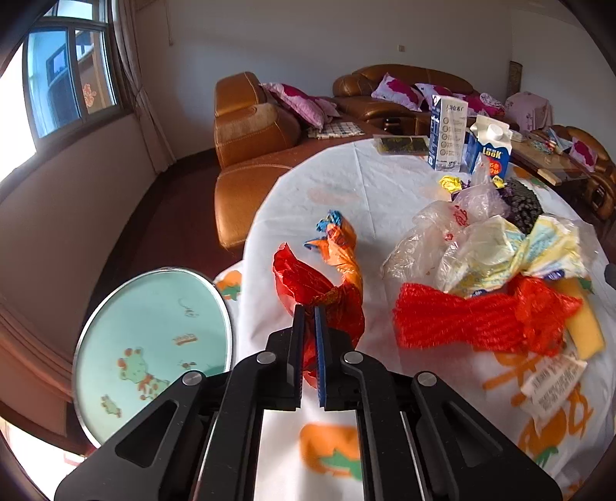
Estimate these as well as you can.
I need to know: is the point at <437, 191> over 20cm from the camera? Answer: Yes.
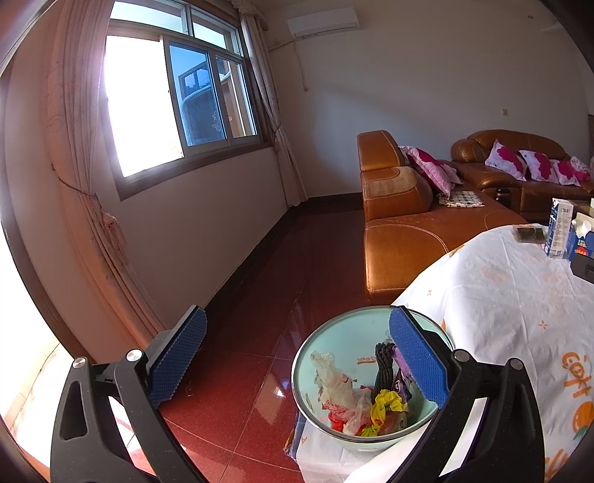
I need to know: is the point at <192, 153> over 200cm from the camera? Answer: No.
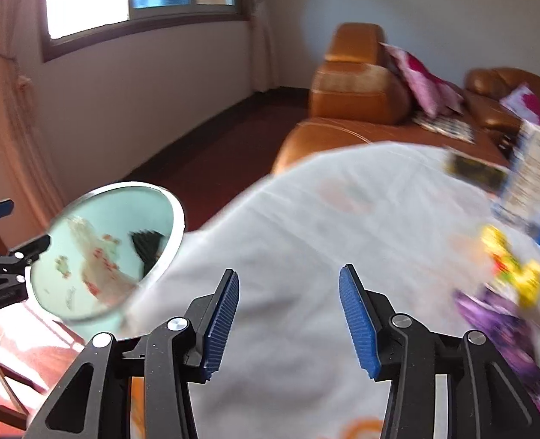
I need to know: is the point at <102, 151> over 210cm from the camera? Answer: No.
